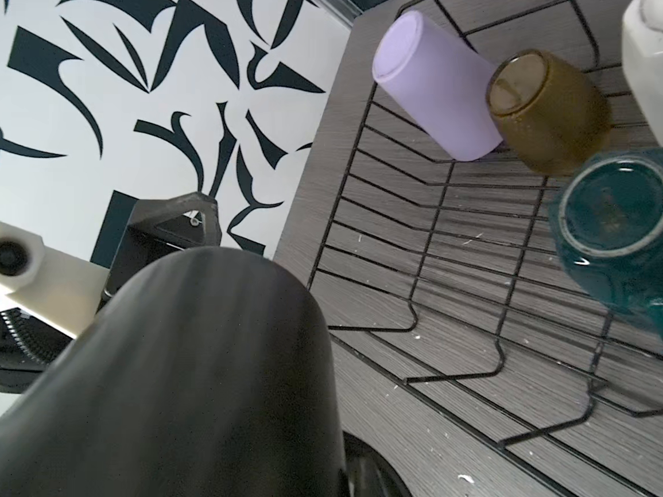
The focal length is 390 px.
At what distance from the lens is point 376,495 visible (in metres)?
0.076

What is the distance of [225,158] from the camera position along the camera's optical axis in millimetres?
749

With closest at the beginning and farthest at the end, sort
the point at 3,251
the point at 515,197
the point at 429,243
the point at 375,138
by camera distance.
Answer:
the point at 3,251
the point at 515,197
the point at 429,243
the point at 375,138

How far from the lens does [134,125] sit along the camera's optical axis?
26.01 inches

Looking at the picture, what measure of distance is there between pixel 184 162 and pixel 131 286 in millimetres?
670

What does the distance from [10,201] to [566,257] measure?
735mm

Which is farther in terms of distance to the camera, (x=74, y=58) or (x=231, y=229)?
(x=231, y=229)

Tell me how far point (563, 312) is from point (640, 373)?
64 millimetres

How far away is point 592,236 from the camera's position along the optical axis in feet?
0.601

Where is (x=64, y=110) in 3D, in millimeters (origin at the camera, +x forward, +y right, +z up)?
(609, -415, 201)

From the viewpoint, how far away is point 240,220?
2.596ft

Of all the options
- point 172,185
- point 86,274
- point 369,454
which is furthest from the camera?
point 172,185

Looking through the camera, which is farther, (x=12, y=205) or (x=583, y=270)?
(x=12, y=205)

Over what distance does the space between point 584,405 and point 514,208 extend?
0.173 metres

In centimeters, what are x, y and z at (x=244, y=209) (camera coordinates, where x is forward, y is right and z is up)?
(79.0, -17.8, 7.3)

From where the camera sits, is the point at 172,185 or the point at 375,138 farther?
the point at 172,185

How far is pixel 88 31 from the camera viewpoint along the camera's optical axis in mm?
604

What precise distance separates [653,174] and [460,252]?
0.245 metres

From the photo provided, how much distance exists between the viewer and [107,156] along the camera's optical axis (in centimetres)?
65.1

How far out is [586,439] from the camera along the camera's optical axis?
277mm

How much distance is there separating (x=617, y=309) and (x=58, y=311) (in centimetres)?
33.0

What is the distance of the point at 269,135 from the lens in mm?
783

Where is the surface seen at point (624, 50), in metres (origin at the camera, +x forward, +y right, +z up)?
(0.211, 0.160, 0.101)
